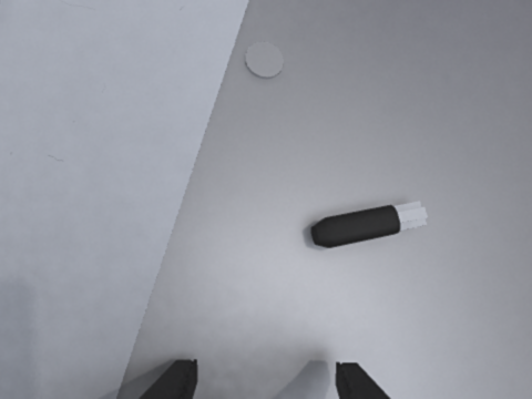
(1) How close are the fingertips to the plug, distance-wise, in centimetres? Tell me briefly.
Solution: Distance from the fingertips to the plug: 7.5 centimetres.
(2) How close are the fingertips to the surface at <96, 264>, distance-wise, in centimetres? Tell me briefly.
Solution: Distance from the fingertips to the surface at <96, 264>: 8.1 centimetres.
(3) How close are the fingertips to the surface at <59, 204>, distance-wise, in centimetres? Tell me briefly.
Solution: Distance from the fingertips to the surface at <59, 204>: 10.9 centimetres.
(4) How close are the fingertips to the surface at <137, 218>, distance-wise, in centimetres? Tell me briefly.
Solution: Distance from the fingertips to the surface at <137, 218>: 8.2 centimetres.
